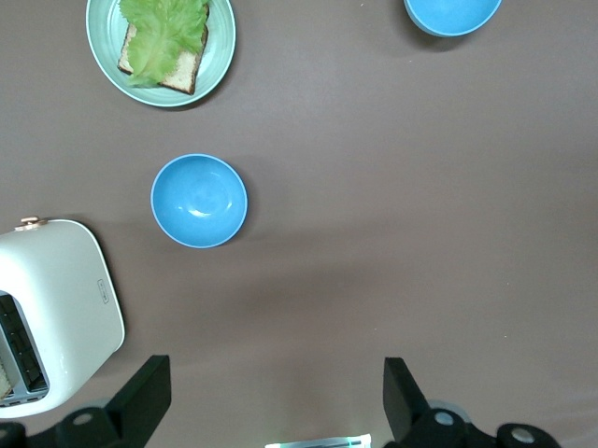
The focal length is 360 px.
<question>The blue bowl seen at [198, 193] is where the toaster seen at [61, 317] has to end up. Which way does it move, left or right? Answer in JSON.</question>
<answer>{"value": "right"}</answer>
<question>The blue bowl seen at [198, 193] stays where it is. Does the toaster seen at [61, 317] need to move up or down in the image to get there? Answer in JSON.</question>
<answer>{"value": "up"}</answer>
